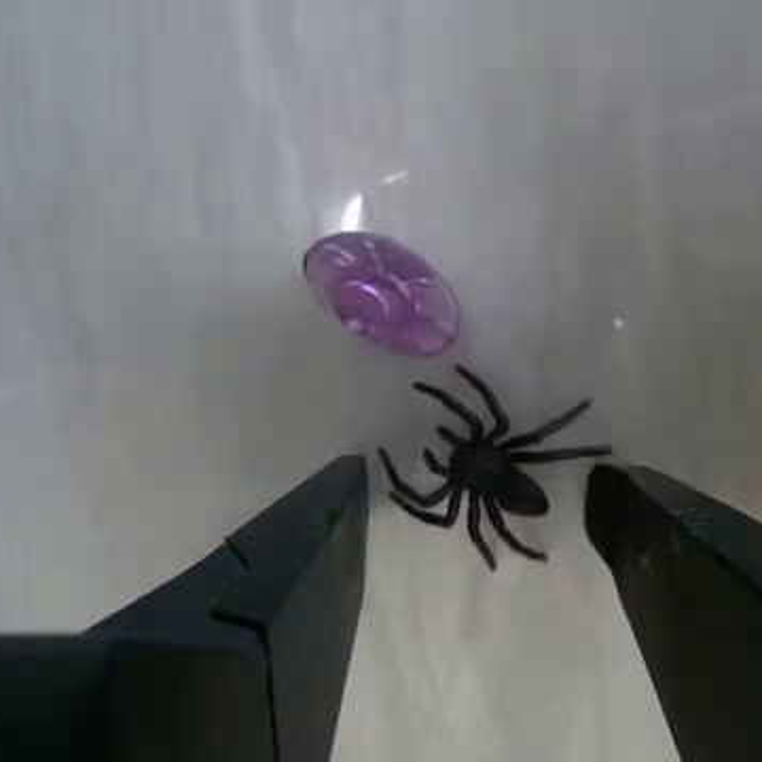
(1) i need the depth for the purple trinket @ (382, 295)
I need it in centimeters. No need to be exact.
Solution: about 10 centimeters
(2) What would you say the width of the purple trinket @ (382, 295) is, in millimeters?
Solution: about 14 millimeters
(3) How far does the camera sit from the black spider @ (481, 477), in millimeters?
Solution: about 104 millimeters
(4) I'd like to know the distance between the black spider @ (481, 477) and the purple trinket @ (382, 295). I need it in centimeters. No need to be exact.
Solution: about 3 centimeters
